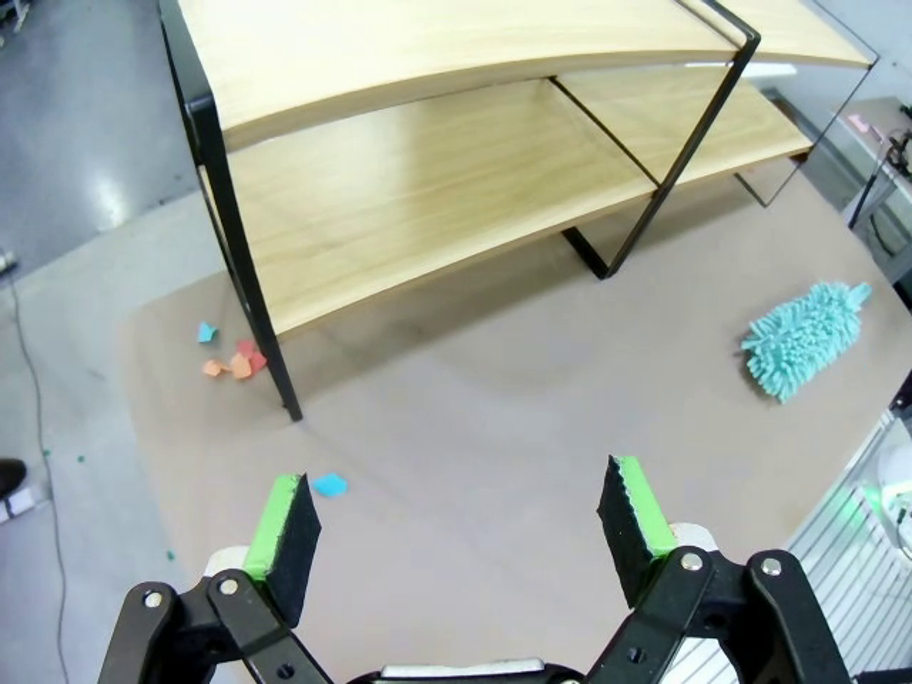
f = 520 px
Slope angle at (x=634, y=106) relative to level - 0 deg
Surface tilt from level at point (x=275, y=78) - 1 deg
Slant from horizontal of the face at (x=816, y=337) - 6 deg
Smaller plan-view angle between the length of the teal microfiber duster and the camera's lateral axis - 26 deg
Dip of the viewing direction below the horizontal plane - 61 deg
